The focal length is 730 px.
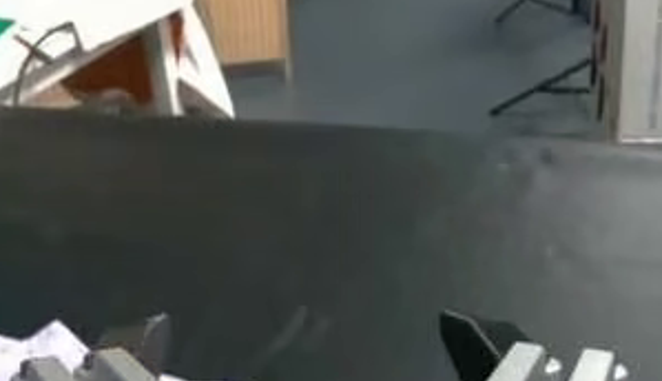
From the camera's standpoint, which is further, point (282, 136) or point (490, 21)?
point (490, 21)

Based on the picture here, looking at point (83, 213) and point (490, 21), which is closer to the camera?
point (83, 213)

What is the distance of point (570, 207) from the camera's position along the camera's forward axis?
51.7 cm

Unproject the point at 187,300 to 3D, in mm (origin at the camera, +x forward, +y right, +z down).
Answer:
(465, -93, 70)

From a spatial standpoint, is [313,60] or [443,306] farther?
[313,60]

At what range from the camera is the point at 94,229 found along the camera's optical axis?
21.55 inches

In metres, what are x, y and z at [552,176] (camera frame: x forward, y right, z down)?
(0.554, 0.162, -0.011)

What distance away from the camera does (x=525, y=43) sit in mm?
3106

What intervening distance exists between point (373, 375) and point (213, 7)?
8.200 ft

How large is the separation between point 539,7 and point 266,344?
11.087 feet

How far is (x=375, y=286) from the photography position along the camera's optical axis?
18.16 inches

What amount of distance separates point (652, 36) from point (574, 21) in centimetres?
221.8

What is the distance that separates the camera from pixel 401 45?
10.623ft

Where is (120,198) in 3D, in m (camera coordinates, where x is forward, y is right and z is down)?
(0.585, -0.172, 0.006)

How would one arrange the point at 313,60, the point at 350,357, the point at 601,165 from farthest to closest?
the point at 313,60 > the point at 601,165 > the point at 350,357

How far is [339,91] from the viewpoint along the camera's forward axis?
9.358 ft

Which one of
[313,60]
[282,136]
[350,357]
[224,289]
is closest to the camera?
[350,357]

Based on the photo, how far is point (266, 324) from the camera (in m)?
0.438

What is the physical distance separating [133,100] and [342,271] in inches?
42.89

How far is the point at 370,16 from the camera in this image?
12.055ft

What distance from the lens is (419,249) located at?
489 millimetres

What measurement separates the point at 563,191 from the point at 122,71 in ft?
3.595

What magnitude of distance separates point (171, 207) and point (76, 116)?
9.58 inches
